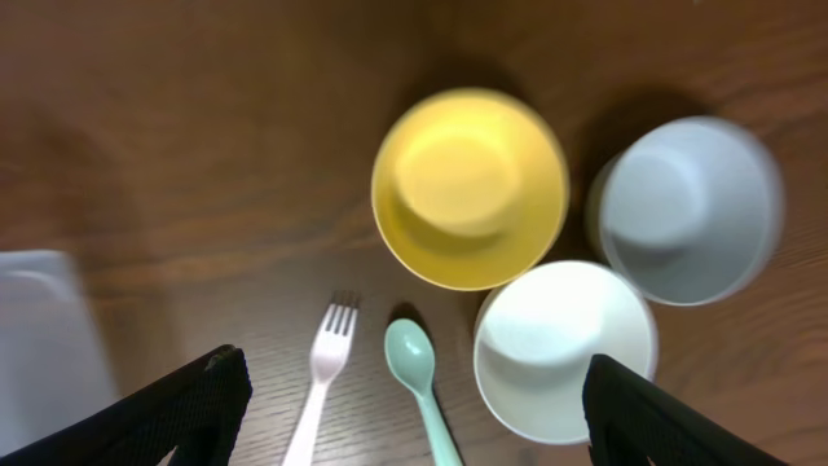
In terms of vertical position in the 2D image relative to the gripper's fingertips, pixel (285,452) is further down.
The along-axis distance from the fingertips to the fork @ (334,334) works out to 16.9 cm.
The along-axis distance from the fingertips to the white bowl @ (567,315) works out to 18.9 cm.
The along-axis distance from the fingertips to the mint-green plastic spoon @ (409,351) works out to 16.5 cm.
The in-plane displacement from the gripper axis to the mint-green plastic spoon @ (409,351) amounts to 0.2 cm left and 13.1 cm down.
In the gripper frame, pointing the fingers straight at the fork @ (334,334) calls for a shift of 5.5 cm left and 12.0 cm down.
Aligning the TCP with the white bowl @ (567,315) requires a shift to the right.
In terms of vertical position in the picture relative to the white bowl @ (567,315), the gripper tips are further down.
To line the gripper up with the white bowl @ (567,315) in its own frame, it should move 11.7 cm right and 11.7 cm down.
